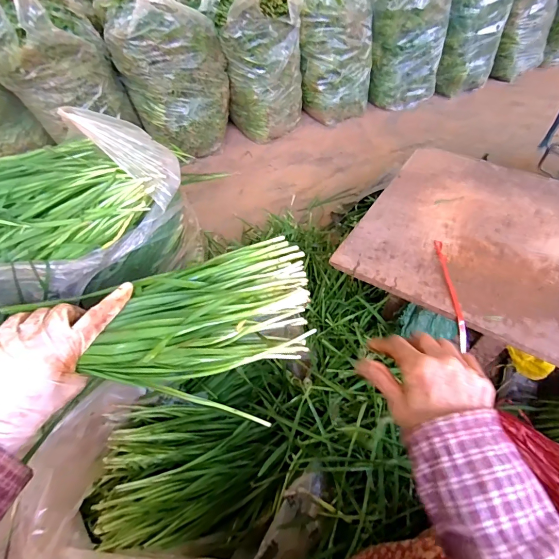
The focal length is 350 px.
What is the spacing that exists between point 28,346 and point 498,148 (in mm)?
1688

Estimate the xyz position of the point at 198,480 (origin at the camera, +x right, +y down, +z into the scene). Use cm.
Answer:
(-13.8, 34.5, 63.9)

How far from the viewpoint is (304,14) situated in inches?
48.68

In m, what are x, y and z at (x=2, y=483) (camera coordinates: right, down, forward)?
(-0.231, 0.169, 0.317)

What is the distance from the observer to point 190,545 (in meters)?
0.593

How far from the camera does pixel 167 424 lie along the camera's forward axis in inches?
27.28

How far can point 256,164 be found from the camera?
4.509ft

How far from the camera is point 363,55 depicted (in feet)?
4.519

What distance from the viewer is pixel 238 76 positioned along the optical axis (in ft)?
4.199

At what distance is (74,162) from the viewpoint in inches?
23.00

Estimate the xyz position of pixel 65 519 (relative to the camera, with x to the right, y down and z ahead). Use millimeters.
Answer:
(-309, 345, 548)

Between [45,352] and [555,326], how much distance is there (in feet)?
1.928

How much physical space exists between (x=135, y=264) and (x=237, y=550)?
0.480 m

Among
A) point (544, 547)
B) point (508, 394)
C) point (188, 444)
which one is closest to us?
point (544, 547)

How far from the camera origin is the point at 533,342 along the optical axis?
0.446 metres

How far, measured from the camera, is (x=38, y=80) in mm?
1034

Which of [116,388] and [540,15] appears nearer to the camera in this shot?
[116,388]

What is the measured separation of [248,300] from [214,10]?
1267 millimetres

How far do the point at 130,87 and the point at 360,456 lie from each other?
1.317m

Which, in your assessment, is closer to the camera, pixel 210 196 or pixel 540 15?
pixel 210 196

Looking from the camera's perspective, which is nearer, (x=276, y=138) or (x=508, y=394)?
(x=508, y=394)

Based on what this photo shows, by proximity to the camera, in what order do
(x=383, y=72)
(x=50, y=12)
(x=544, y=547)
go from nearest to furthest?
1. (x=544, y=547)
2. (x=50, y=12)
3. (x=383, y=72)

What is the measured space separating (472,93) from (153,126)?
4.792 feet
